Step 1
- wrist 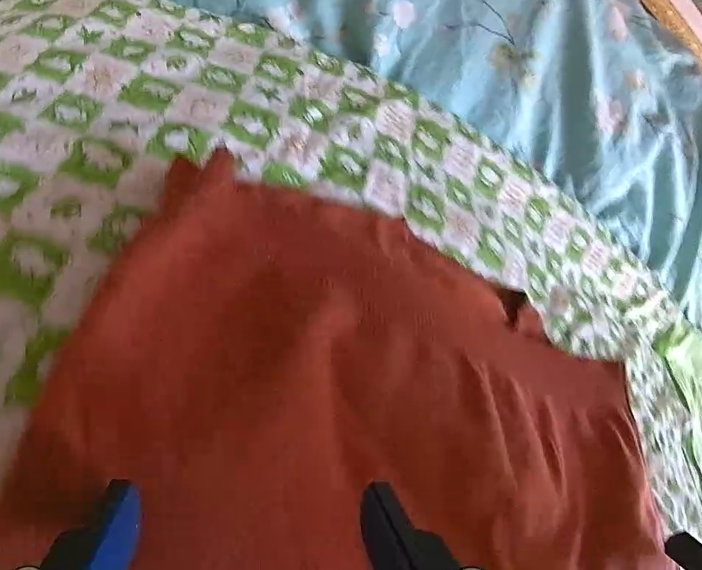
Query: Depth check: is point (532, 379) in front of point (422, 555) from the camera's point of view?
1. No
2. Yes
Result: 1.
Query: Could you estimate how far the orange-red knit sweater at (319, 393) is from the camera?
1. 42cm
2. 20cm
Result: 2.
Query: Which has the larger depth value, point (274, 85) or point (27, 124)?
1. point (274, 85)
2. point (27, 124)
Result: 1.
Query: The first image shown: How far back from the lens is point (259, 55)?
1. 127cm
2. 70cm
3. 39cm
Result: 3.
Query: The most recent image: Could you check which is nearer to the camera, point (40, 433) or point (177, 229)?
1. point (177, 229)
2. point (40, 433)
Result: 2.
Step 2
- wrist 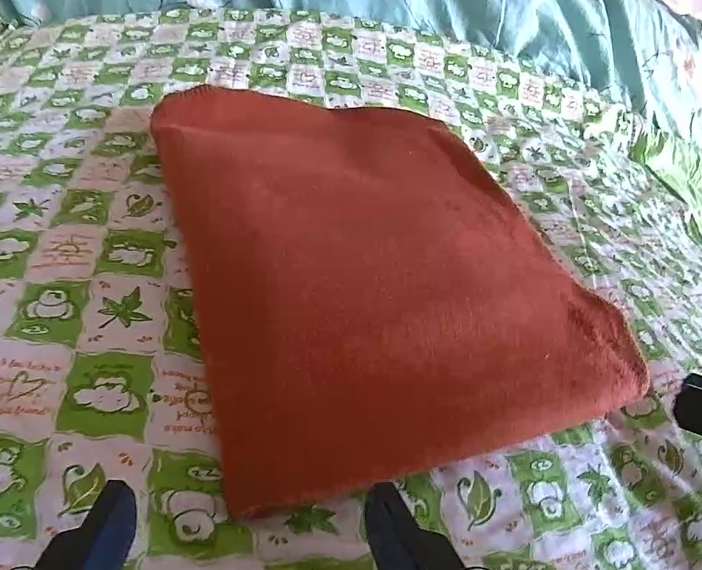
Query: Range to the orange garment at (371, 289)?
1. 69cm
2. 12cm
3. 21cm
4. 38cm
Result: 3.
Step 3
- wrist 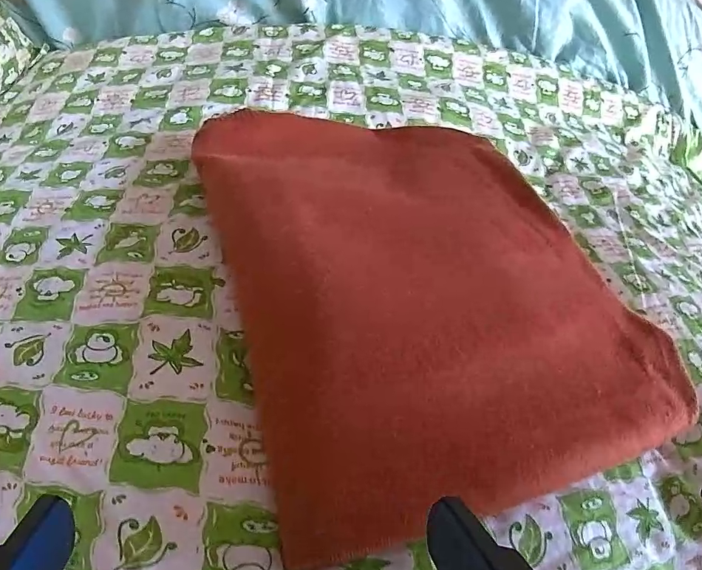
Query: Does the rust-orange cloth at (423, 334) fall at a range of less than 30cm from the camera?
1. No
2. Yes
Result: 2.
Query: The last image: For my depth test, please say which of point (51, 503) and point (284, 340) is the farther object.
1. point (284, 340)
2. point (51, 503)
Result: 1.
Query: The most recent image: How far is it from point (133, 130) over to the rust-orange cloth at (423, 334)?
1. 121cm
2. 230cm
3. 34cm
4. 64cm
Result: 3.
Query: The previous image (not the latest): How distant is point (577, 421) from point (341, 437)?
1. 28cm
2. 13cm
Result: 2.
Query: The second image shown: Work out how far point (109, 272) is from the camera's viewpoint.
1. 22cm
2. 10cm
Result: 1.
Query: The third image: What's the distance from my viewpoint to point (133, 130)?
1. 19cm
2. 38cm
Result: 2.
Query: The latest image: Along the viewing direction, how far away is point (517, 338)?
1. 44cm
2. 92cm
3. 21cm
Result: 3.
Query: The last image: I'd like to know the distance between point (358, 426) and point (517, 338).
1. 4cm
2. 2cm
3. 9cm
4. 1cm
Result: 3.
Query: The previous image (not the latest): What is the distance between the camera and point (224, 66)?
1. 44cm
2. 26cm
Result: 1.
